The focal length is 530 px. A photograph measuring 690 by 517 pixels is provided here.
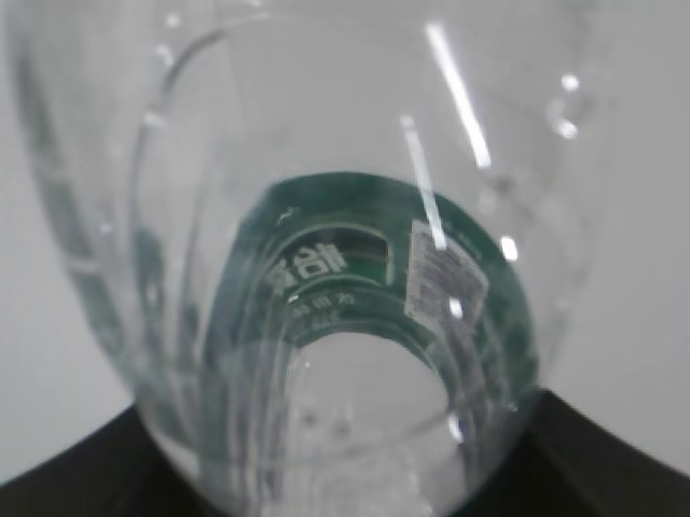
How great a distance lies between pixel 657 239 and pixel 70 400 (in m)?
0.38

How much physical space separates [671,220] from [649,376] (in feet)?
0.30

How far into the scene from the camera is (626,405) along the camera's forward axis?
307 mm

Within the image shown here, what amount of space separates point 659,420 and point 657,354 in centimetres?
3.7

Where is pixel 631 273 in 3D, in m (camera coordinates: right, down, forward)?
(0.167, 0.020, 0.315)

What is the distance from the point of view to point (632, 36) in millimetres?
329

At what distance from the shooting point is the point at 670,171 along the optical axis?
1.031ft

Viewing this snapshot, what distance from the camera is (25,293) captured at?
1.106 feet

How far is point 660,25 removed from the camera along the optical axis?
1.059 ft

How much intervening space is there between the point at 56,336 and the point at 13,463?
0.08 m

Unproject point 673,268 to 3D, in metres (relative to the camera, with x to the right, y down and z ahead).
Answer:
(0.190, 0.017, 0.310)

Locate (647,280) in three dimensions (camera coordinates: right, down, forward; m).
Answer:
(0.176, 0.024, 0.313)

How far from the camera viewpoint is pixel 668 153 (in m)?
0.32

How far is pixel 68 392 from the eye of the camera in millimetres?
346

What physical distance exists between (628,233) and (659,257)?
0.072ft

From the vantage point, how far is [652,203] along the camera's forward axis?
0.32m

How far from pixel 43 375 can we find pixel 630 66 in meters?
0.41

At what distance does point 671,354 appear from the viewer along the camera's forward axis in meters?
0.31
